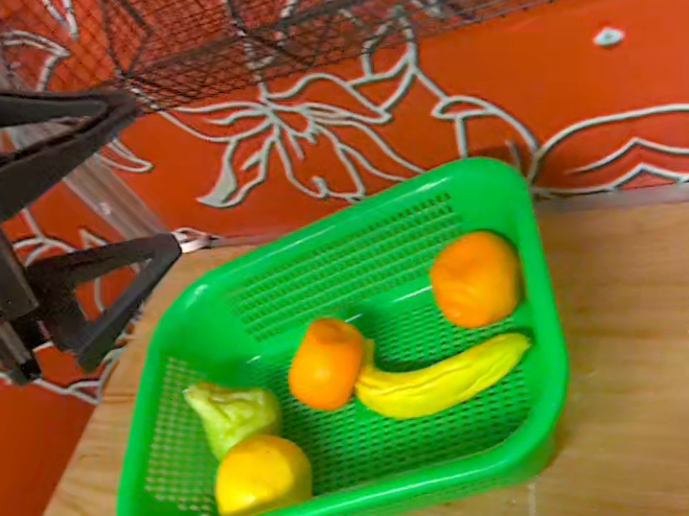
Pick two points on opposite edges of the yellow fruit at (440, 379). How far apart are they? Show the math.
Real span ~ 13.1 cm
Edge pixels: (358, 397), (516, 364)
Span in the image = sqrt((516 - 358)**2 + (397 - 364)**2) = 161 px
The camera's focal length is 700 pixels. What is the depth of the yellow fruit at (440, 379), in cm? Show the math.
Depth = focal length * real span / span in the image = 700 * 13.1 / 161 = 57.0 cm
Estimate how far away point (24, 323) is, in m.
0.325
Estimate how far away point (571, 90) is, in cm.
56.5
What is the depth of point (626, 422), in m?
0.495
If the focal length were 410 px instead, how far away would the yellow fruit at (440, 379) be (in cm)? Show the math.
Depth = focal length * real span / span in the image = 410 * 13.1 / 161 = 33.4 cm
